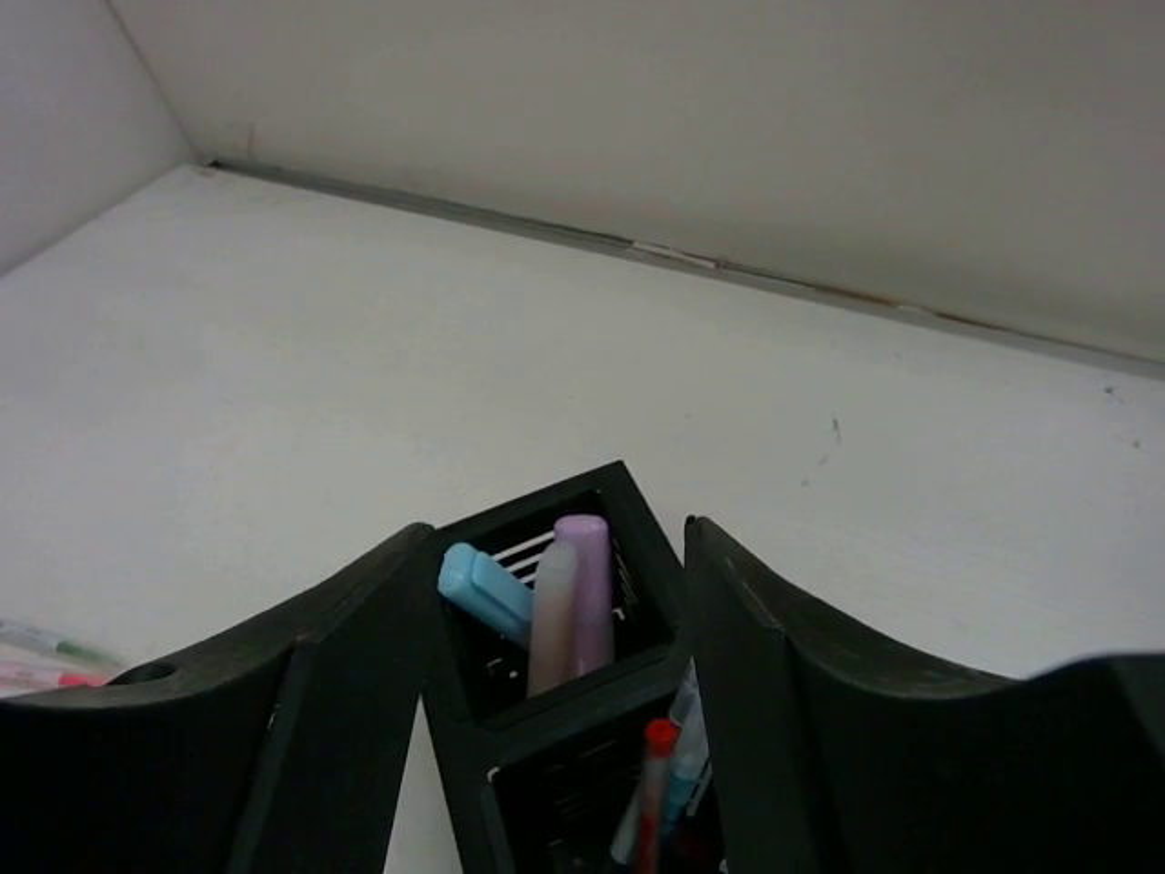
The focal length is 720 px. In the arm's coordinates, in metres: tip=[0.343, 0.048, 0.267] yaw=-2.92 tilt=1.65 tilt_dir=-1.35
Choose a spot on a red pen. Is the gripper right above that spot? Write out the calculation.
Red pen: at (661, 732)
Spot straight below the gripper: (635, 860)
Gap right in the picture ≈ 0.017 m
Gap up in the picture ≈ 0.005 m
Picture right, in the arm's axes = (cos(yaw), sin(yaw)) = (cos(-2.92), sin(-2.92)) = (-0.976, -0.220)
Picture up, in the arm's axes = (-sin(yaw), cos(yaw)) = (0.220, -0.976)
Move = gap right * picture right + gap up * picture up = 0.017 * (-0.976, -0.220) + 0.005 * (0.220, -0.976) = (-0.015, -0.009) m
New position = tip + move = (0.343, 0.048) + (-0.015, -0.009) = (0.328, 0.039) m
Distance to move = sqrt((-0.015)^2 + (-0.009)^2) = 0.017 m
Lined up (within 0.02 m)? 0.017 < 0.02, so yes
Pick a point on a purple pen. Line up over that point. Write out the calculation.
Purple pen: at (588, 532)
Spot straight below the gripper: (635, 860)
Gap right in the picture ≈ -0.006 m
Gap up in the picture ≈ 0.086 m
Picture right, in the arm's axes = (cos(yaw), sin(yaw)) = (cos(-2.92), sin(-2.92)) = (-0.976, -0.220)
Picture up, in the arm's axes = (-sin(yaw), cos(yaw)) = (0.220, -0.976)
Move = gap right * picture right + gap up * picture up = -0.006 * (-0.976, -0.220) + 0.086 * (0.220, -0.976) = (0.025, -0.083) m
New position = tip + move = (0.343, 0.048) + (0.025, -0.083) = (0.368, -0.035) m
Distance to move = sqrt(0.025^2 + (-0.083)^2) = 0.087 m
Lined up before moving (within 0.02 m)? 0.087 >= 0.02, so no
